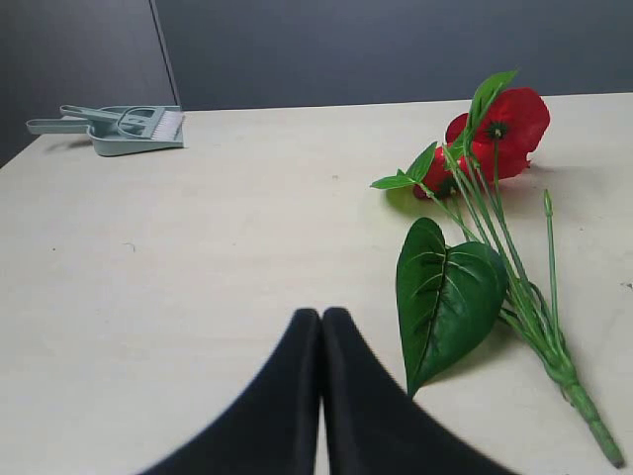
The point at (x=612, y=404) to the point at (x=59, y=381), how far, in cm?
33.7 centimeters
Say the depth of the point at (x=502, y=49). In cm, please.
77.9 centimeters
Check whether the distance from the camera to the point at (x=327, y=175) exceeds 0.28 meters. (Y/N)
Y
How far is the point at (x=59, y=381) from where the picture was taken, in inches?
12.4 inches
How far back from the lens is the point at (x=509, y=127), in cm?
44.4 centimeters
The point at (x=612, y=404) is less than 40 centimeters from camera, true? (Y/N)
Y
